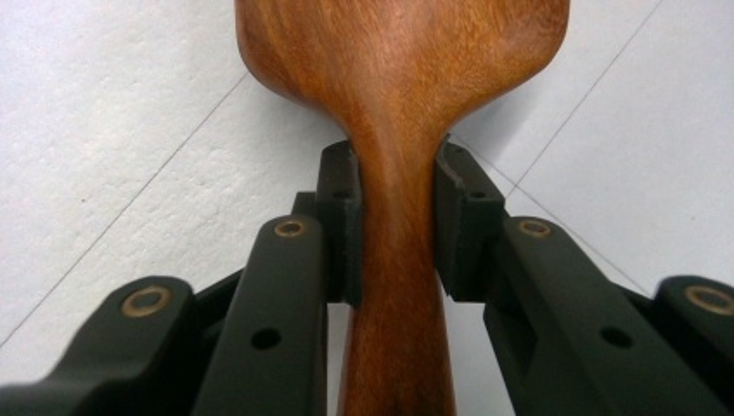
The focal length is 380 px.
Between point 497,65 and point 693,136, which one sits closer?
point 497,65

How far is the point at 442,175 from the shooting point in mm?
87

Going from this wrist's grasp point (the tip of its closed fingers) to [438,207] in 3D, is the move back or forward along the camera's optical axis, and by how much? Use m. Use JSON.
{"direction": "back", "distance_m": 0.019}

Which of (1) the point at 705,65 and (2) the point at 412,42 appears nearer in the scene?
(2) the point at 412,42

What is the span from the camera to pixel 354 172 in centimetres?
8.9

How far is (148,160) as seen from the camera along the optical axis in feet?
0.402

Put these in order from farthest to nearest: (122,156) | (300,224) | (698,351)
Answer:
(122,156), (300,224), (698,351)

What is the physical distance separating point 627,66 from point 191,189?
154mm

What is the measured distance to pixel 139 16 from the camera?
126mm

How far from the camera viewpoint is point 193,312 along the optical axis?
65 mm

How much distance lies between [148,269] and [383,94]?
0.306 ft

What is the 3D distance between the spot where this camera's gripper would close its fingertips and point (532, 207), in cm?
5.3

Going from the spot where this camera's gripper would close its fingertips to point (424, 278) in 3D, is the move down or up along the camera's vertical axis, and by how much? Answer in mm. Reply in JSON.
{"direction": "down", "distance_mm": 21}

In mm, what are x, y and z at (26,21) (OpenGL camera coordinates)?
(-113, 62, -125)

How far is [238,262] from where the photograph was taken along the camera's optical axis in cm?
12.1

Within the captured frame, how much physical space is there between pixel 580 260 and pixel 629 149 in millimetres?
83

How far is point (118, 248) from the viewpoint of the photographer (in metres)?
0.120

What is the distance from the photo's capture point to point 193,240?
0.121 metres

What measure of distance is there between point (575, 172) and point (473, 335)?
64 millimetres

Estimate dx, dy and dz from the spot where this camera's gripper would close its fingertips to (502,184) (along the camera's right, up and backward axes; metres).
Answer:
(0.041, 0.003, -0.017)

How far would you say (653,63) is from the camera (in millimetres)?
130

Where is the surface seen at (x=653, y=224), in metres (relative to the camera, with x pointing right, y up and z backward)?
(0.097, -0.005, -0.126)

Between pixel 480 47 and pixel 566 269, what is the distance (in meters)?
0.052

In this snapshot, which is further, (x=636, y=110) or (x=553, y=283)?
(x=636, y=110)

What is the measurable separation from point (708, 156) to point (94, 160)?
0.207 meters

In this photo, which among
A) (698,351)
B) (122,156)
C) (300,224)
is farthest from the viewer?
(122,156)

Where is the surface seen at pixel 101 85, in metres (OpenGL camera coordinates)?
(-0.088, 0.041, -0.124)
